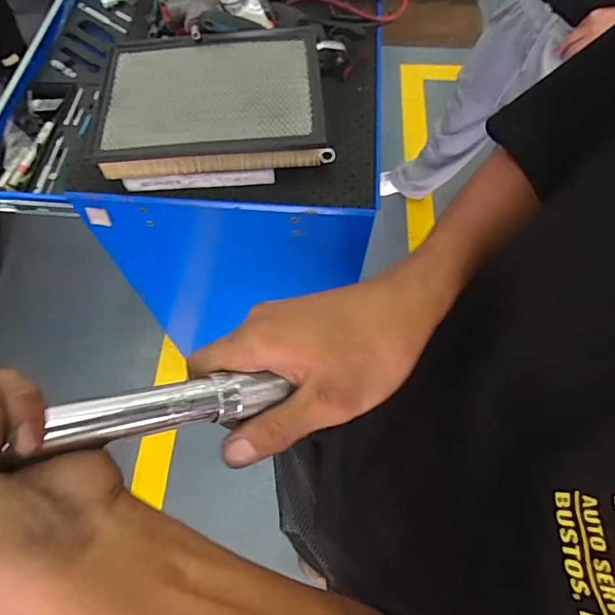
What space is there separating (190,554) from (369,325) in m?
0.140

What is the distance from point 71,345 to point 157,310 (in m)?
1.006

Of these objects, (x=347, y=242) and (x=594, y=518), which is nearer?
(x=594, y=518)

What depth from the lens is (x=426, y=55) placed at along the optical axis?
227.9cm

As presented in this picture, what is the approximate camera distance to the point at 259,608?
218mm

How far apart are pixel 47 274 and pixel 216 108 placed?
1414 mm

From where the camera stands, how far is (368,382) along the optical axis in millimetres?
245

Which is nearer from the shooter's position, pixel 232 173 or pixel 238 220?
pixel 232 173

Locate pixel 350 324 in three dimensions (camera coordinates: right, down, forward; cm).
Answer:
(2.3, 0.9, 24.4)

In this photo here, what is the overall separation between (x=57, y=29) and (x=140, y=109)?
1.793 feet

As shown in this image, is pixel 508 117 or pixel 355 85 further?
pixel 355 85

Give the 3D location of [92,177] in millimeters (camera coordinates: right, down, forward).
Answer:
(-317, -192, 638)

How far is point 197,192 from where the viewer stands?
65.8 centimetres

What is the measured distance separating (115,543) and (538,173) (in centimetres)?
35.3

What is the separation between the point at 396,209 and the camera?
1.900m

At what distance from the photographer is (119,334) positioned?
1.901 meters

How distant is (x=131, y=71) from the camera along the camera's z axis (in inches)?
25.32

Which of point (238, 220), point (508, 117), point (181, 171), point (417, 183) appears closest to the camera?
point (508, 117)

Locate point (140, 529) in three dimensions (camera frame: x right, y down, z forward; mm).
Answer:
(-72, 95, 197)

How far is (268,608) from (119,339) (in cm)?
186.0

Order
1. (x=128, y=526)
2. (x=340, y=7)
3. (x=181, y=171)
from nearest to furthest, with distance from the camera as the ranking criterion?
(x=128, y=526) < (x=181, y=171) < (x=340, y=7)

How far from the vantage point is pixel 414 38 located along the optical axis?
8.040 feet

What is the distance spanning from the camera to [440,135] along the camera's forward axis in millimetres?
1411
